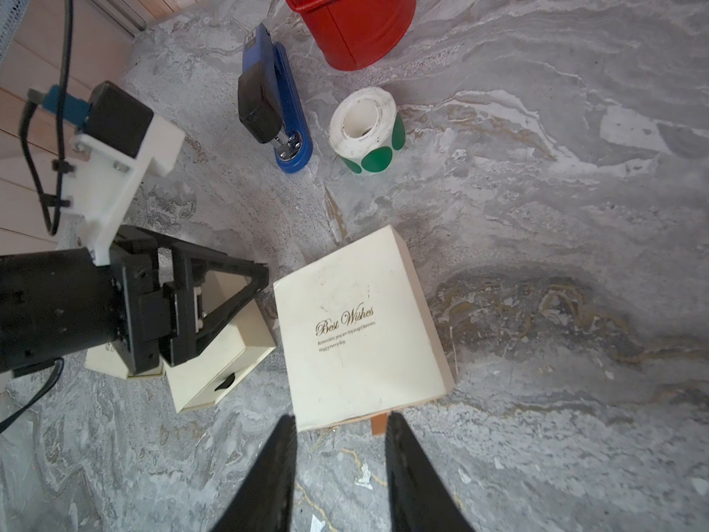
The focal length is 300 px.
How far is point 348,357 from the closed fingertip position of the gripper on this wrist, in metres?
0.081

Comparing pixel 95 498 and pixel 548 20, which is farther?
pixel 95 498

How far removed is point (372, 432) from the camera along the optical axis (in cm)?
19.7

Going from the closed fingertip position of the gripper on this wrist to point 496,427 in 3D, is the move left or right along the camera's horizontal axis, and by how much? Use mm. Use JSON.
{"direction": "right", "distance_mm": 82}

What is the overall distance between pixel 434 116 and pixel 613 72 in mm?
105

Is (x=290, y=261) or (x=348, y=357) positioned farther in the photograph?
(x=290, y=261)

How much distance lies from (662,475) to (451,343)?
0.101m

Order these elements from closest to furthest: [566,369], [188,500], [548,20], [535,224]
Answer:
[566,369] → [535,224] → [548,20] → [188,500]

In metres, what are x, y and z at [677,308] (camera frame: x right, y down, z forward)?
(0.155, 0.019, 0.150)

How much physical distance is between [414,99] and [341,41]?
7.8 centimetres

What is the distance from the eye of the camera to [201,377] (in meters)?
0.221

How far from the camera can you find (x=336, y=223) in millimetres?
244

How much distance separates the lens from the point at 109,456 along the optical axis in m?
0.300

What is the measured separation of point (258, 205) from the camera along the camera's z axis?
28.8 centimetres

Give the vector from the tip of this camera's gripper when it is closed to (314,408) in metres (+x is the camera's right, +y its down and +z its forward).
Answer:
(-0.021, 0.030, 0.082)

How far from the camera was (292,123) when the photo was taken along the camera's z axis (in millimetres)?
277

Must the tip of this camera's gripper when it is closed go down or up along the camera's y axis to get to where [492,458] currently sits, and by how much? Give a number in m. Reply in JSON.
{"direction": "down", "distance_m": 0.049}

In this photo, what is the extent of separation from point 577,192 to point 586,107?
0.170ft

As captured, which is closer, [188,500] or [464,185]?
[464,185]

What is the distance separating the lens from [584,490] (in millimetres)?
149

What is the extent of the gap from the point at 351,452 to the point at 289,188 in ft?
0.680

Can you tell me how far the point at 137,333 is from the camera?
154 mm

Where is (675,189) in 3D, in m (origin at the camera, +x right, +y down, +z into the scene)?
(0.166, -0.037, 0.160)

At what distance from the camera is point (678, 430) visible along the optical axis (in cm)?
14.1

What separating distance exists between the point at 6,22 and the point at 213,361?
0.526 meters

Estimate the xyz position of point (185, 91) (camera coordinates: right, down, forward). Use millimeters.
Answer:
(-233, -224, 398)

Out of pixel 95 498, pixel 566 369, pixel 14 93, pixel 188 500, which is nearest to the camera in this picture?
pixel 566 369
